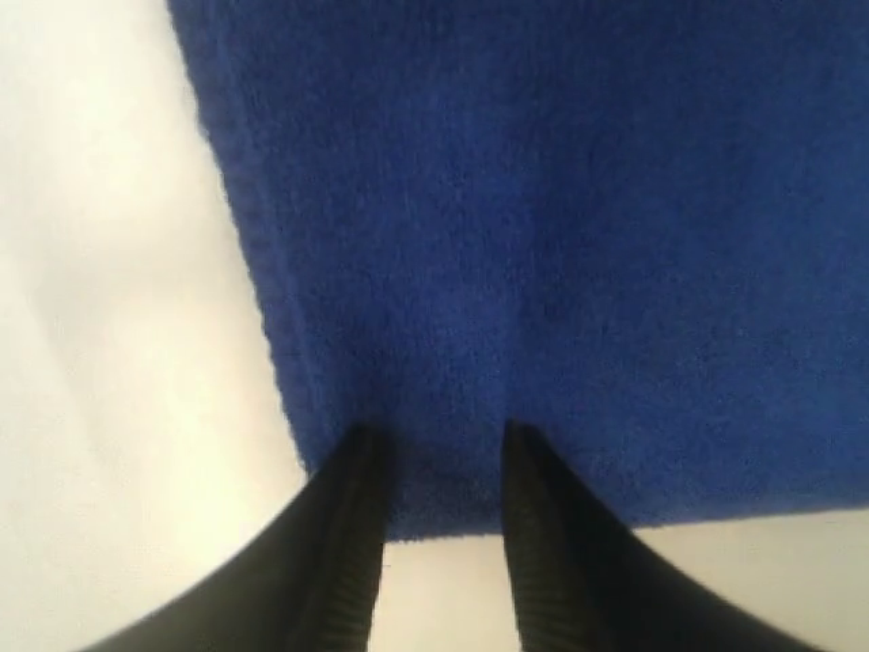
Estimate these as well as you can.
Distance the end effector must still advance to draw even with the blue towel @ column 577, row 218? Reply in plain English. It's 1.3 centimeters.
Tell me if the blue towel @ column 577, row 218 is further right than the fingers. Yes or no? yes
in gripper-cam coordinates, is the blue towel @ column 577, row 218 an up move or a down move? Reply in plain English. Move up in the image.
